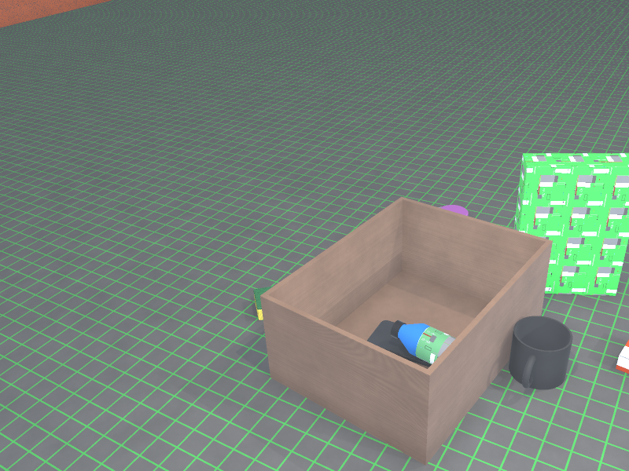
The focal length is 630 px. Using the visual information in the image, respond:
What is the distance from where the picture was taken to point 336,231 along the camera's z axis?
4.790 feet

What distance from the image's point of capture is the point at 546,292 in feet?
3.955

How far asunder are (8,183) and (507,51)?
6.732 ft

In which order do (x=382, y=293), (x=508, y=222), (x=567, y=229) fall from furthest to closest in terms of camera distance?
(x=508, y=222) → (x=382, y=293) → (x=567, y=229)

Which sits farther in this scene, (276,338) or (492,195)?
(492,195)

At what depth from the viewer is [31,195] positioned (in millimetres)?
1731

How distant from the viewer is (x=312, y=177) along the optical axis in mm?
1723

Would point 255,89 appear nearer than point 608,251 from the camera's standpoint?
No

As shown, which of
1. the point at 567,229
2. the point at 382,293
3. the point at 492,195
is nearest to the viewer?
the point at 567,229

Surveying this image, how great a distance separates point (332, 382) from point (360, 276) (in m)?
0.280

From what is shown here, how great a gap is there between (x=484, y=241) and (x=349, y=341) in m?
0.393

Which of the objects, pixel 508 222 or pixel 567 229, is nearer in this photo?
pixel 567 229

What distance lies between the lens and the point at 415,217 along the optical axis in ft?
3.983

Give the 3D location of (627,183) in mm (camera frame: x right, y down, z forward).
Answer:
(537, -90, 1071)

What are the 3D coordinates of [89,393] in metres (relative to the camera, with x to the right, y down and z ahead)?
(-0.377, 0.265, 1.046)

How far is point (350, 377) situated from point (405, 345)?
0.170 meters

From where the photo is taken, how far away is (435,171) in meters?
1.711

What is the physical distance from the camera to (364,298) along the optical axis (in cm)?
120.9

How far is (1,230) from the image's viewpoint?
5.138ft

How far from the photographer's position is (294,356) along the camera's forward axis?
97.8 cm

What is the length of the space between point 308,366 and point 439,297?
0.363m

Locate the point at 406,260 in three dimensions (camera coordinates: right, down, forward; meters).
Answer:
(0.189, 0.051, 1.277)

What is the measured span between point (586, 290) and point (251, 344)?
0.643m
